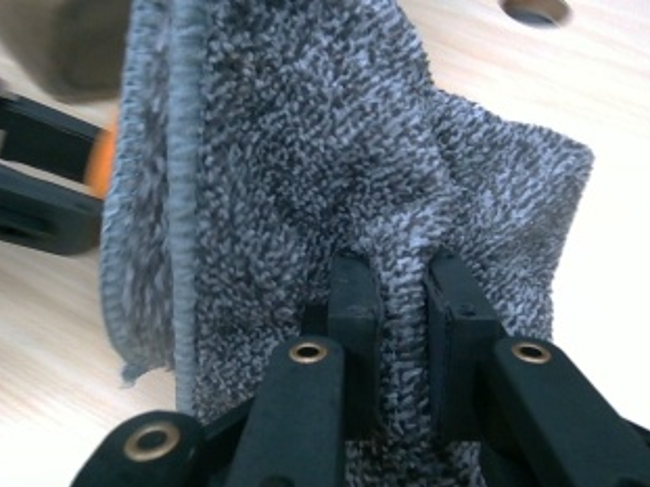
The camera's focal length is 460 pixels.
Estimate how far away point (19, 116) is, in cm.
15.4
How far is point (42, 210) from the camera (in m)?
0.137
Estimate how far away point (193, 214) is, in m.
0.087
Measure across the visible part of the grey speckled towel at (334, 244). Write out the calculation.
Actual span ≈ 11.1 cm
Edge pixels: (105, 213), (552, 274)
Span in the image = sqrt((552 - 105)^2 + (274 - 213)^2) = 451 px
